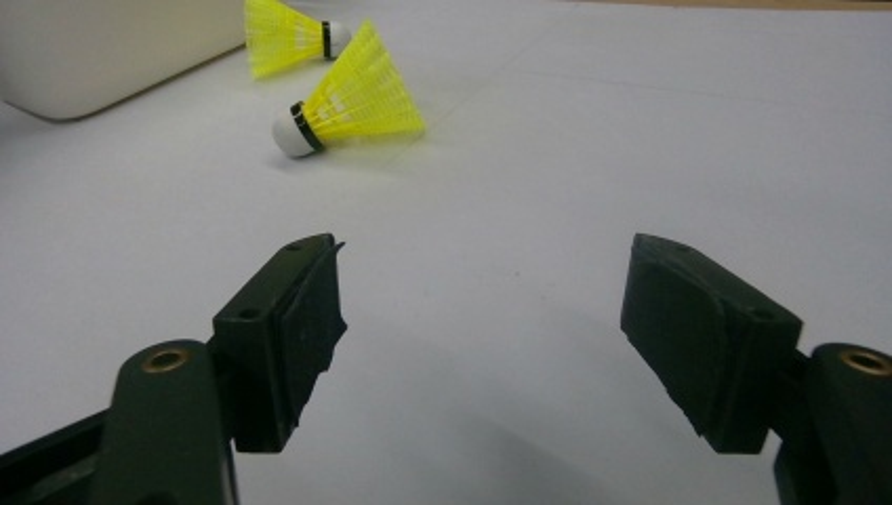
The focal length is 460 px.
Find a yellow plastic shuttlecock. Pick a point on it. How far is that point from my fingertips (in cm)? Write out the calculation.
Where the fingertips would meet: at (481, 278), depth ≈ 11.2 cm
Yellow plastic shuttlecock: at (360, 106), depth ≈ 24.3 cm
Forward = object depth − fingertip depth = 24.3 − 11.2 = 13.1 cm
Right of the fingertips ≈ -5.4 cm
Down from the fingertips ≈ -8.4 cm
Total distance = √(forward² + right² + down²) = √(13.1² + (-5.4)² + (-8.4)²) = 16.5 cm
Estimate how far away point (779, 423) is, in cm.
6.9
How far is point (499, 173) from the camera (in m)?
0.226
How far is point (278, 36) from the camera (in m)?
0.350
